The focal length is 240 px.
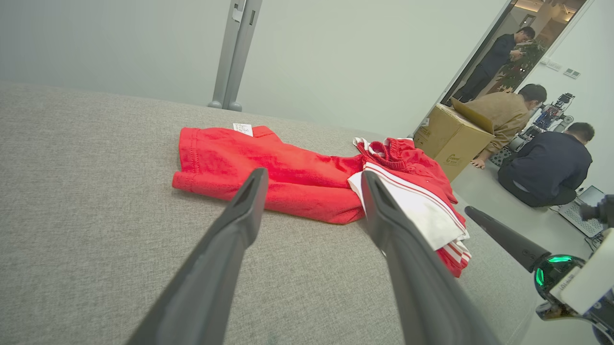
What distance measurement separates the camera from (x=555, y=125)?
2643 mm

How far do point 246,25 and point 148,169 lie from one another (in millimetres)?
566

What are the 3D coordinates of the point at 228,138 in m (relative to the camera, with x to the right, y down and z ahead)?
(-0.100, -0.056, 0.297)

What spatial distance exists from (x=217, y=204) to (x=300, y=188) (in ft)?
0.295

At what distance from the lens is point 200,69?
2.120 ft

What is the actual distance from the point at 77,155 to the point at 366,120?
102.4 cm

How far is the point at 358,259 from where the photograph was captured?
10.00 inches

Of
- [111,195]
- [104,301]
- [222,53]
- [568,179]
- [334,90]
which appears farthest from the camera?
[568,179]

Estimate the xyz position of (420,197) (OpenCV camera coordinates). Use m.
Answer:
(0.169, 0.021, 0.351)

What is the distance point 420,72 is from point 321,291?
3.710 feet

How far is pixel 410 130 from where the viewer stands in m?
1.273

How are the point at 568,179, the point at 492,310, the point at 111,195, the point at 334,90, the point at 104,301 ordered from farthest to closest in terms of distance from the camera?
the point at 568,179, the point at 334,90, the point at 492,310, the point at 111,195, the point at 104,301

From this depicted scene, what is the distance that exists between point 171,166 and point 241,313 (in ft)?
0.549

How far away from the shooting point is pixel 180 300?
0.058m

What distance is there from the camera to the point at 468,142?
121.0cm

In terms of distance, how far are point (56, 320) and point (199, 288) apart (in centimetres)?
14.2

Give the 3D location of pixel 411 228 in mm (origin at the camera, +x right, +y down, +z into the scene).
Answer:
(35, 16, 80)

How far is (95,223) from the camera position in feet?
0.568

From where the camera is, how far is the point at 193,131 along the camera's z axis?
27.4 cm

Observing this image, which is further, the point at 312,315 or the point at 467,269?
the point at 467,269

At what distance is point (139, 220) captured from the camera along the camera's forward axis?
0.628 feet

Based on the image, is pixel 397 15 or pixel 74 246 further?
pixel 397 15

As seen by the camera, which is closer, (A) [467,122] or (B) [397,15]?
(B) [397,15]
